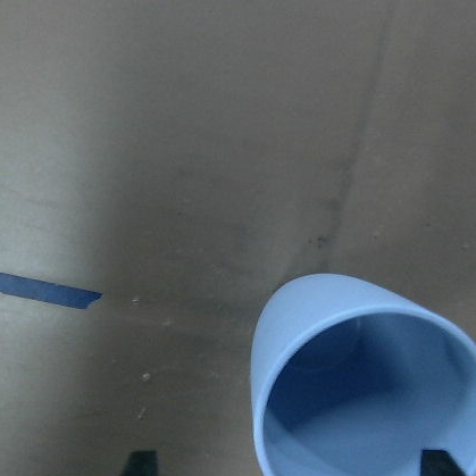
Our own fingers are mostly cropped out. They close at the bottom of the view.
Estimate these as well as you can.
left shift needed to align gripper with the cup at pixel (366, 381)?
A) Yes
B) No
B
